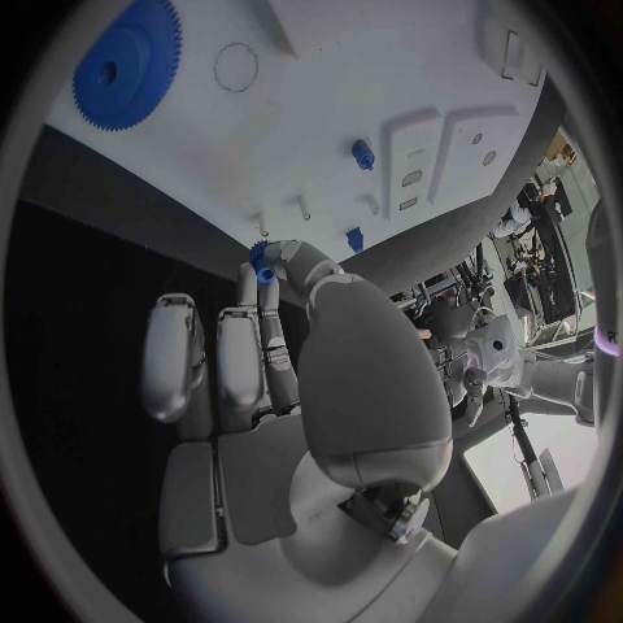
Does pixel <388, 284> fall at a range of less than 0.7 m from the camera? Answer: Yep.
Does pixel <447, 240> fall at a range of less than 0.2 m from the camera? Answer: Nope.
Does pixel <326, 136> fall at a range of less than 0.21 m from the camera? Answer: Yep.
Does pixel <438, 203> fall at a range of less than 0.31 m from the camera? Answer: Yep.
